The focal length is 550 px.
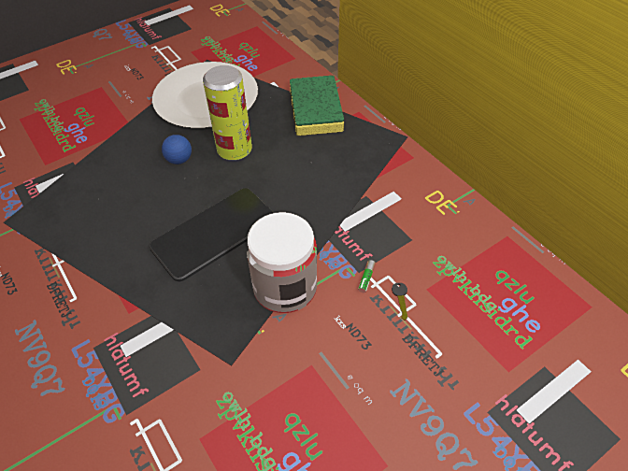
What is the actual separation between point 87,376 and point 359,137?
50.4cm

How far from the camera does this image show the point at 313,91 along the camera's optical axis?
34.40 inches

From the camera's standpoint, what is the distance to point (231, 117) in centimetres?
74.7

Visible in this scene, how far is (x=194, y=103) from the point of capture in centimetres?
89.3

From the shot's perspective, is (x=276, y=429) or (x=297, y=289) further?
(x=297, y=289)

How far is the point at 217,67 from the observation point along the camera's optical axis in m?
0.734

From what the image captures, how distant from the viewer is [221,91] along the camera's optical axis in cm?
71.1

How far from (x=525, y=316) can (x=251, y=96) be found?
0.530 m

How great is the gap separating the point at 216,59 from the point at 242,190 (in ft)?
1.109

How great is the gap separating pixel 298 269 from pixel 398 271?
0.160 metres

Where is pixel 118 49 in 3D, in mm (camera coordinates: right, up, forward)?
(-361, 344, 1003)

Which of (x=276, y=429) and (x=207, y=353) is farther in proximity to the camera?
(x=207, y=353)

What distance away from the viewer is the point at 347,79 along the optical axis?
1.529 m

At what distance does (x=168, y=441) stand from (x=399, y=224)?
390 mm

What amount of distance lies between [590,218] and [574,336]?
19.58 inches

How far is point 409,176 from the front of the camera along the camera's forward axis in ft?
2.600

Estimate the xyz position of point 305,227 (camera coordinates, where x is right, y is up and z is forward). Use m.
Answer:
(-0.010, 0.009, 0.601)

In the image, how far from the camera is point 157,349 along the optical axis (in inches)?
24.66

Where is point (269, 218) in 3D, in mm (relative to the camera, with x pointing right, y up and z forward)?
(-50, 19, 610)

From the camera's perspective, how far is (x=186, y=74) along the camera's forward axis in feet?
3.050
